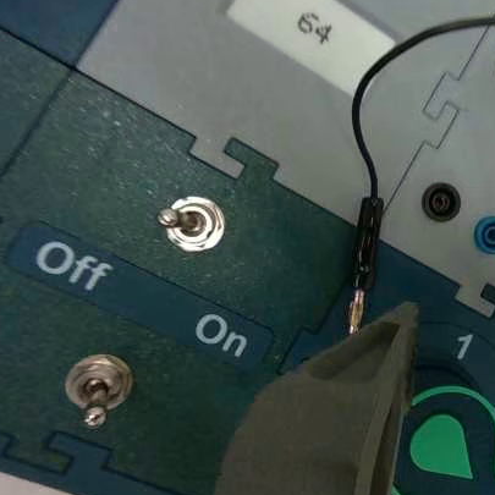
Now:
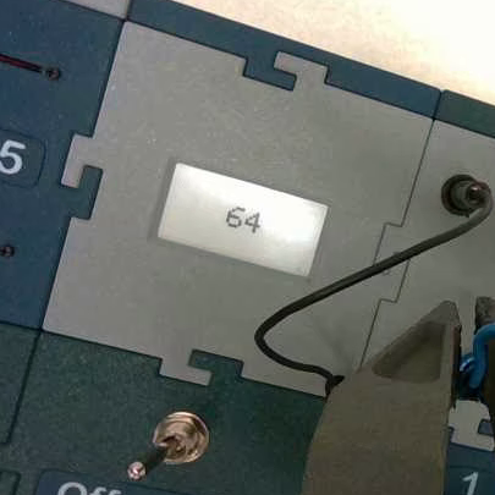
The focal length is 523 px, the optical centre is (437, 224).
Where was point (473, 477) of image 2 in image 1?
[467, 339]
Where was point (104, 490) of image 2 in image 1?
[93, 261]
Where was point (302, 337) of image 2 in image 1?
[340, 157]
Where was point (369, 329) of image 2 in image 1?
[407, 167]
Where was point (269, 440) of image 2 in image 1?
[283, 251]
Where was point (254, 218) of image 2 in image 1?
[325, 30]
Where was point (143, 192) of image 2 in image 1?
out of view
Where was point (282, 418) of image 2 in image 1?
[302, 232]
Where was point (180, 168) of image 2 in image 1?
out of view
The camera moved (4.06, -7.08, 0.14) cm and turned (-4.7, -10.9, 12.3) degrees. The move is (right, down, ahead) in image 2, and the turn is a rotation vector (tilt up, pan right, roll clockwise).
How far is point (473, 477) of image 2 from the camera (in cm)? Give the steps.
Same point in image 1: (467, 339)
Lens distortion: small
With the camera's turn undone = (467, 339) rotated by (4.7, 10.9, -12.3) degrees = (587, 278)
Parallax in y = 278 - 477 = -199 px
Pixels from centre = 278 - 224 = 54 px
Depth = (focal length * move down - pixels from centre * move ahead) / parallax = (523 * (-7.08) - 54 * 0.14) / (-199) = (-3702.84 - 7.56) / (-199) = -3710.4 / (-199) = 18.6 cm
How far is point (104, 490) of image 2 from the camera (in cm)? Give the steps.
Same point in image 1: (93, 261)
Lens distortion: small
With the camera's turn undone = (93, 261) rotated by (4.7, 10.9, -12.3) degrees = (232, 272)
Parallax in y = 272 - 490 = -218 px
Pixels from centre = 272 - 224 = 48 px
Depth = (focal length * move down - pixels from centre * move ahead) / parallax = (523 * (-7.08) - 48 * 0.14) / (-218) = (-3702.84 - 6.72) / (-218) = -3709.56 / (-218) = 17.0 cm
